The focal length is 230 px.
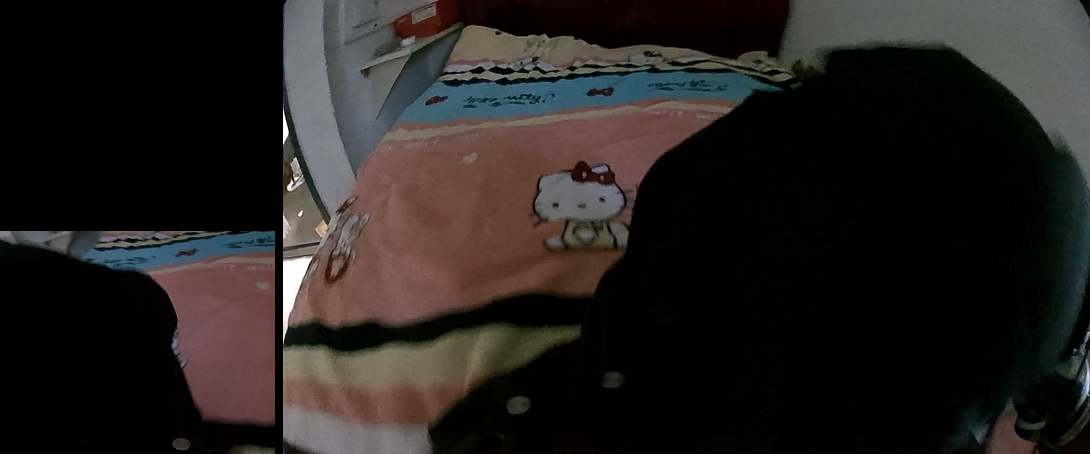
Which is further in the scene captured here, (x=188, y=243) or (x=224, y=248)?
(x=188, y=243)

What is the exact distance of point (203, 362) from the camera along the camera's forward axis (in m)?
0.393

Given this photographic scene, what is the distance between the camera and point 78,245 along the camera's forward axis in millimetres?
1314

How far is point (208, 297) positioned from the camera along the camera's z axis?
1.770 feet

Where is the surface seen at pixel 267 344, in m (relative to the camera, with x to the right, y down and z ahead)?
(0.240, 0.004, 0.377)

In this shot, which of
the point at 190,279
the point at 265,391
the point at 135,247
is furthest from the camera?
the point at 135,247

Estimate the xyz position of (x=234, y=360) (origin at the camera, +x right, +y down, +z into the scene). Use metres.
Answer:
(0.170, 0.032, 0.376)

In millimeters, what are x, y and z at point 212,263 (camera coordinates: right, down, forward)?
(241, -255, 681)

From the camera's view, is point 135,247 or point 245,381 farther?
point 135,247

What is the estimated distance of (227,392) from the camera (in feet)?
1.092

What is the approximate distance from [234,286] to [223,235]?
0.444 meters

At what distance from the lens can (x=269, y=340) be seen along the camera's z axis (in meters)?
0.383

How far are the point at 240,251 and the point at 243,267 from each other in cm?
12.6

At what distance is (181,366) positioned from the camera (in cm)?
40.3

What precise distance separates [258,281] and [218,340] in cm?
25.4

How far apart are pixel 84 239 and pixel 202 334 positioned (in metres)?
1.169

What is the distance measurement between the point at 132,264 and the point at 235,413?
727 millimetres

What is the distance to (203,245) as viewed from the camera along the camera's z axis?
815 millimetres

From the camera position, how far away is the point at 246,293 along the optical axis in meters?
0.510

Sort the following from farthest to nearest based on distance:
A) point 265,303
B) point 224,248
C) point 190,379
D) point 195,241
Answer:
point 195,241
point 224,248
point 265,303
point 190,379

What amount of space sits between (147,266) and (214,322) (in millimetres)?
452

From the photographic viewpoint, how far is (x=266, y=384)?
31.7 centimetres
